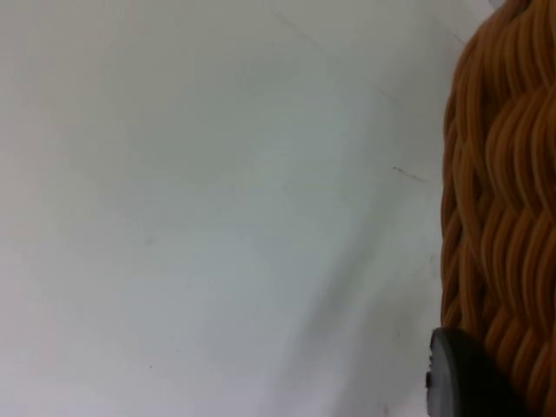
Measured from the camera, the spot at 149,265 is 33 centimeters away.
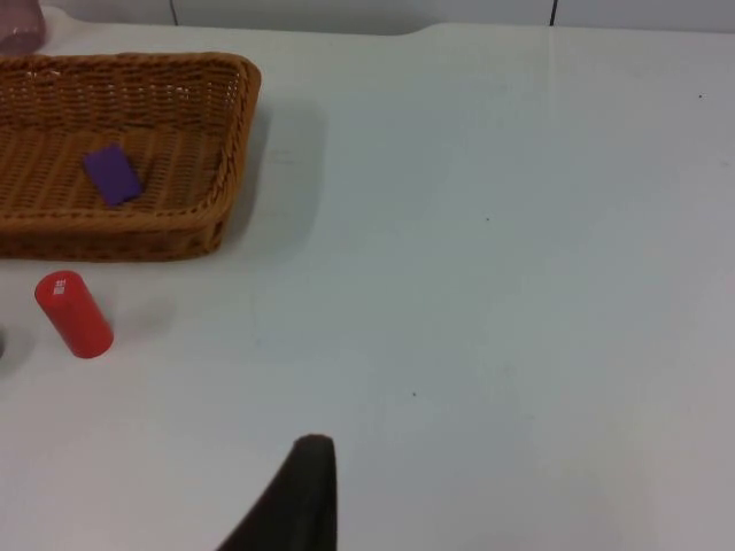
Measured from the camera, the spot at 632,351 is 45 centimeters away.
